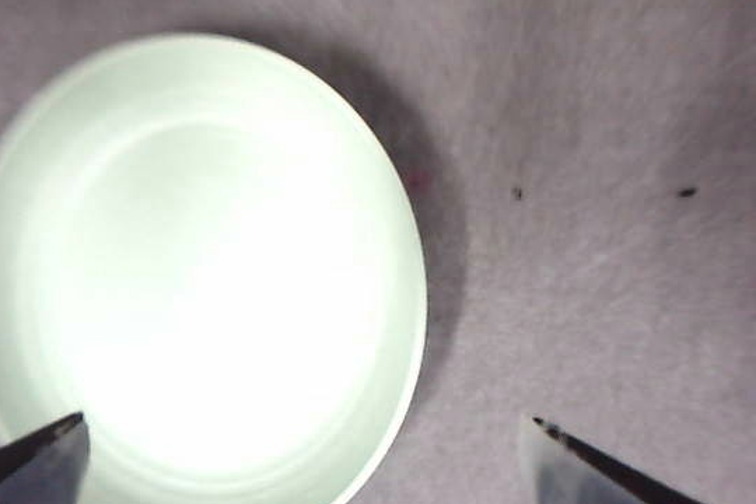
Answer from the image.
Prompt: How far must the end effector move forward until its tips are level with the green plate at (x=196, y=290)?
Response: 5.8 in

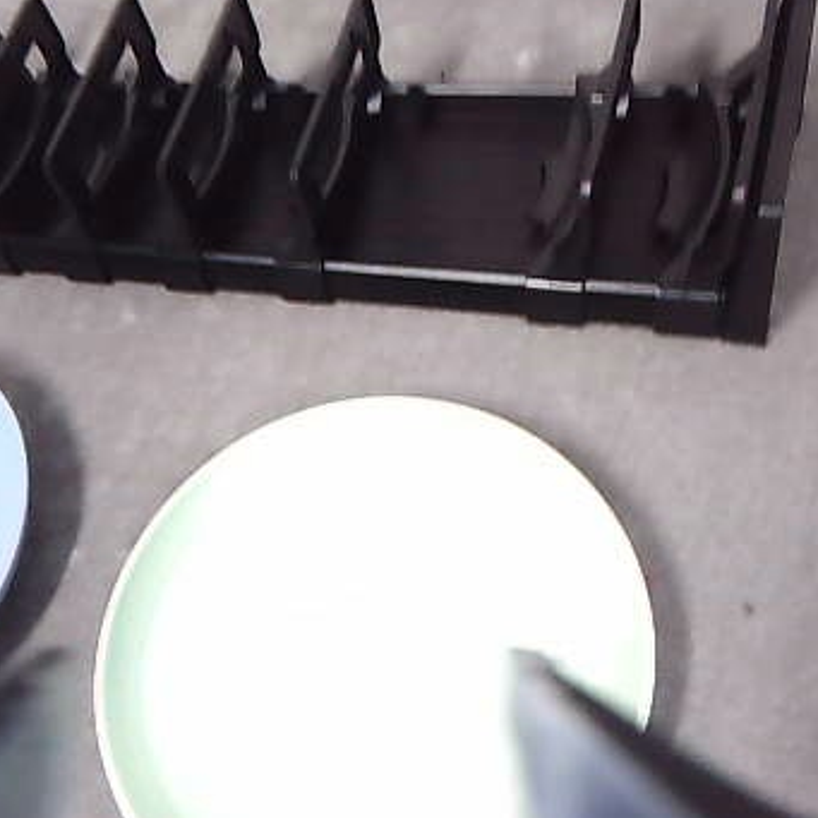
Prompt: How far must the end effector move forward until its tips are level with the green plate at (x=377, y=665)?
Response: 9.5 in

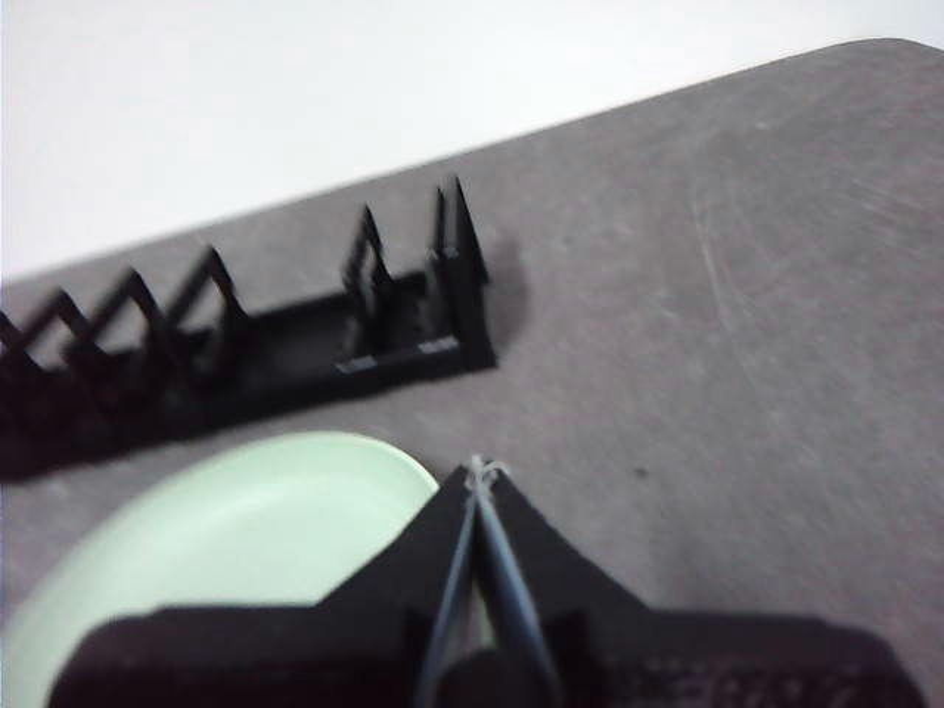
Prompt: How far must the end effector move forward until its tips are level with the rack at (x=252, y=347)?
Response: 13.5 in

